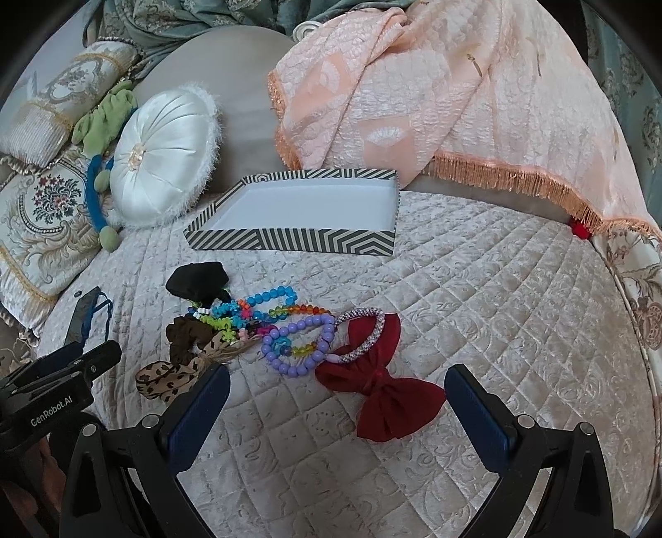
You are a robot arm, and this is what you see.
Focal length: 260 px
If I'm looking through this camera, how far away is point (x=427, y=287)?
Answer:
about 27.3 centimeters
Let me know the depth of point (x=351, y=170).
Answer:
about 45.3 centimeters
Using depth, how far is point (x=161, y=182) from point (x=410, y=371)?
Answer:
about 57.4 centimeters
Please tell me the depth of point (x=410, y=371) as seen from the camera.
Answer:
about 20.4 centimeters
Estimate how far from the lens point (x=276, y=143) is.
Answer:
about 43.9 centimeters
